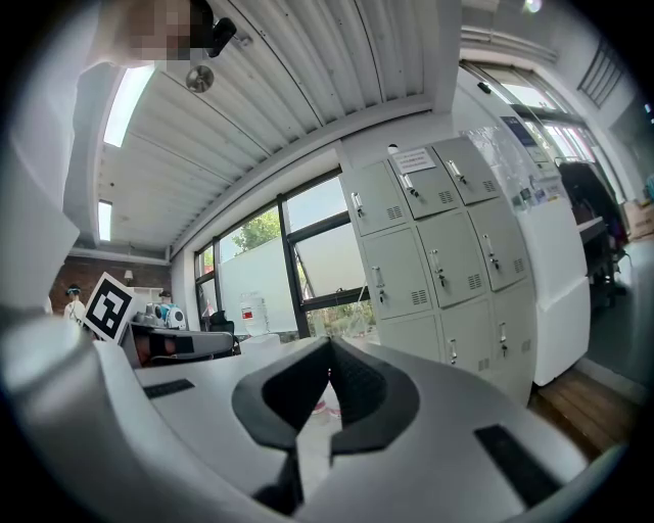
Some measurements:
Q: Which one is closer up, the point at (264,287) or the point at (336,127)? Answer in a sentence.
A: Of the point at (264,287) and the point at (336,127), the camera is closer to the point at (336,127).
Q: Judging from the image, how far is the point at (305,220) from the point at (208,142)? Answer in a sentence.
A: A string stretched from the point at (305,220) to the point at (208,142) would measure 1.5 m.
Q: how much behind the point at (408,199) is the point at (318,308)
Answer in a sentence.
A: The offset in depth of the point at (318,308) relative to the point at (408,199) is 0.9 m.
